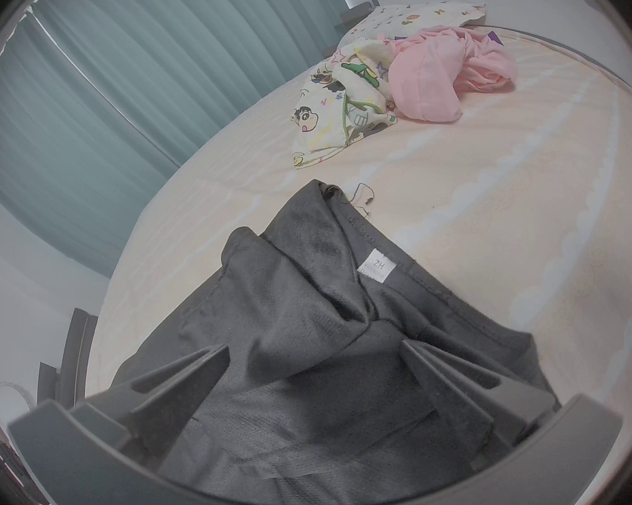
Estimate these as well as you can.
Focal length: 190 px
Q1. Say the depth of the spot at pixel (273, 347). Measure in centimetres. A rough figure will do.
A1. 10

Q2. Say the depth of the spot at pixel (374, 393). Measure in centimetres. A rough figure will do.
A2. 8

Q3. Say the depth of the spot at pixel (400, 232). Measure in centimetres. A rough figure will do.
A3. 12

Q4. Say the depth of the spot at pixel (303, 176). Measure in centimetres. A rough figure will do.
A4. 21

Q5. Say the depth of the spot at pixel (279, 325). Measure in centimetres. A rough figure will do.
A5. 11

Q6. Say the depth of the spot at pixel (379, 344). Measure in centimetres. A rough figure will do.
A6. 9

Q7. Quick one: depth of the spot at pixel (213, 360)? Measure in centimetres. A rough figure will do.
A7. 7

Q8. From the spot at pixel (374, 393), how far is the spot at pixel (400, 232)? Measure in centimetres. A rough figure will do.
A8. 10

